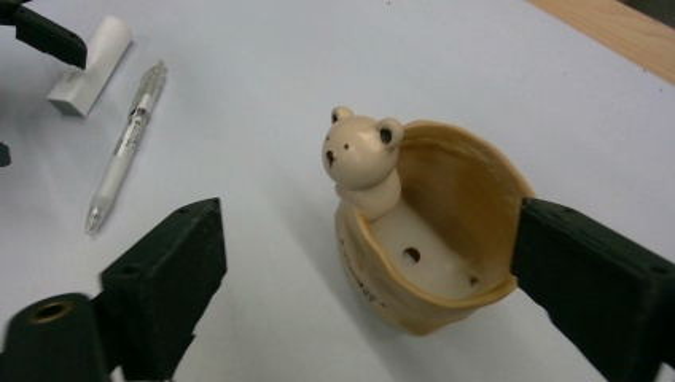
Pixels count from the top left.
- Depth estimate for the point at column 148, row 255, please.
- 6.7 cm.
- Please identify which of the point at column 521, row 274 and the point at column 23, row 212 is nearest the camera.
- The point at column 521, row 274.
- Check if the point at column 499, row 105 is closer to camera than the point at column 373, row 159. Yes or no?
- No.
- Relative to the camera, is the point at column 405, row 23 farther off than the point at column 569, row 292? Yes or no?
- Yes.
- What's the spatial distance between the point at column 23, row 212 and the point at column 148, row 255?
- 23.0 cm.
